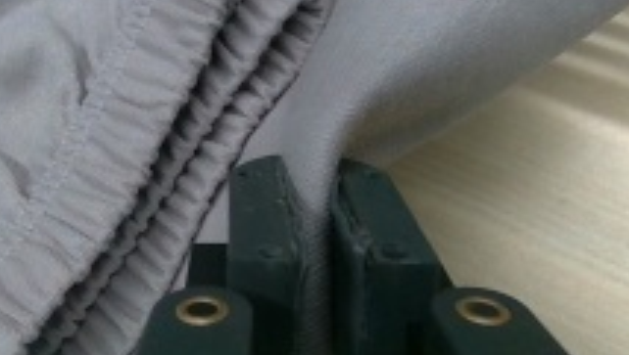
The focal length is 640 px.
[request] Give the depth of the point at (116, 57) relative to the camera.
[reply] 0.139 m.
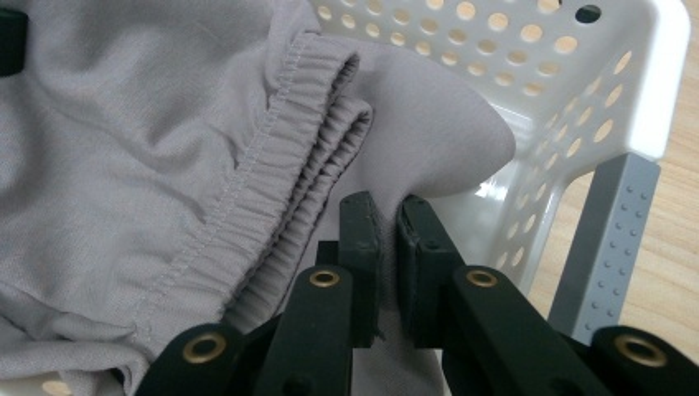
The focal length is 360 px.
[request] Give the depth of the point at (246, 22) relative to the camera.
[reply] 0.183 m.
